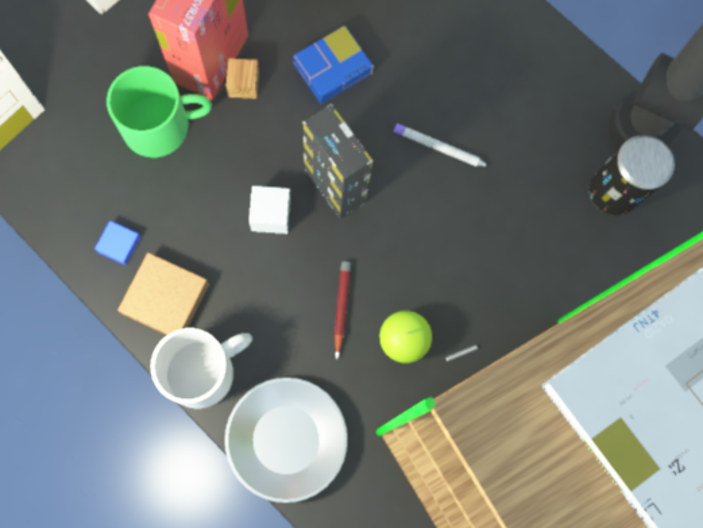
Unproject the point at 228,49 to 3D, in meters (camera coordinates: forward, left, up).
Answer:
(1.155, 0.159, 0.278)

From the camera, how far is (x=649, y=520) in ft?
1.978

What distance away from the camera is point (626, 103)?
1173 millimetres

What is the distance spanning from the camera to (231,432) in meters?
1.072

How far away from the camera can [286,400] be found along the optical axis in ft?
3.603

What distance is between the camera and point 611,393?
0.611 m

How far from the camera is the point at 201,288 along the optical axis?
1.101 metres

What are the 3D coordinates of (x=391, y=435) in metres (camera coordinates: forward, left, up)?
(1.086, -0.048, -0.207)

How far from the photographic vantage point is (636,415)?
0.608m

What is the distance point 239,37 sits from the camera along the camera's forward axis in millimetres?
1176
